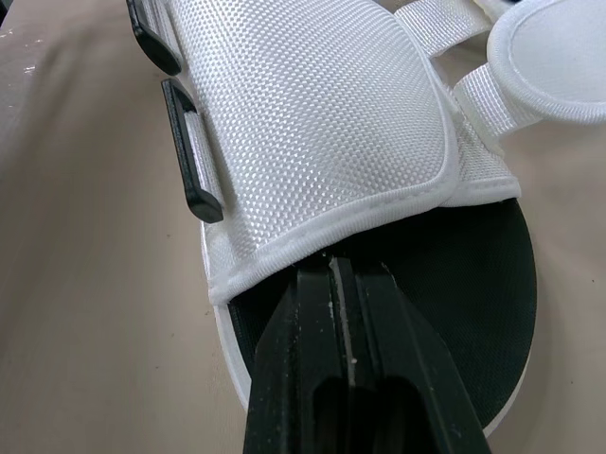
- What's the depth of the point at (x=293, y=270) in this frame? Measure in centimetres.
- 8.7 centimetres
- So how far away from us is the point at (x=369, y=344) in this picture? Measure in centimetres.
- 6.0 centimetres
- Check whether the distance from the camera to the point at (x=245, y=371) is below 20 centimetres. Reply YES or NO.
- YES
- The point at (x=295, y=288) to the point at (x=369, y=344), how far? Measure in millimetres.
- 22 millimetres
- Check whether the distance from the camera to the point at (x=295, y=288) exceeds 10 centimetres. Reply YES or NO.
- NO
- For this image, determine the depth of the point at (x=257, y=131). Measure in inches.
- 3.7 inches
